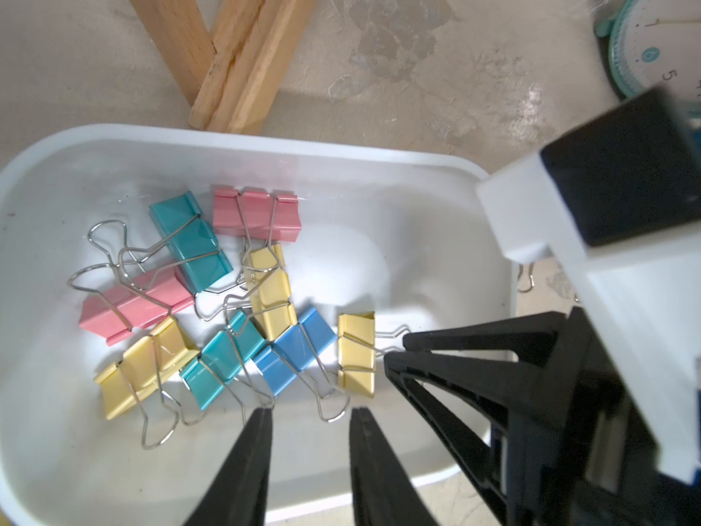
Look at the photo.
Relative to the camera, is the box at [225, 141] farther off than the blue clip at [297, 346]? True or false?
false
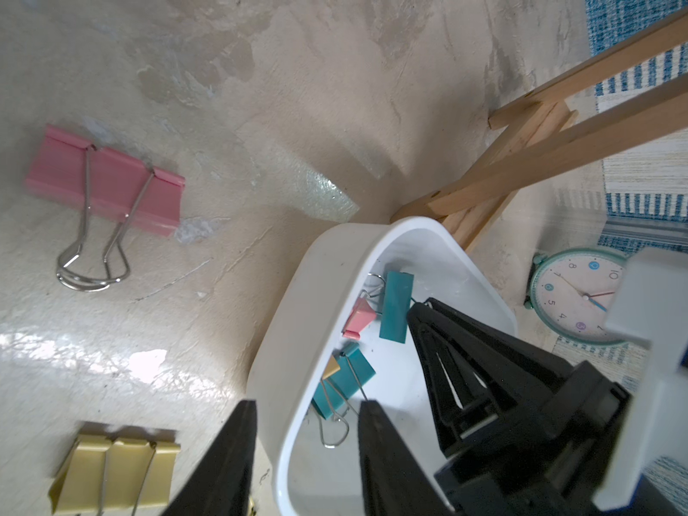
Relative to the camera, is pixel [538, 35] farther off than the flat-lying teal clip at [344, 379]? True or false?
true
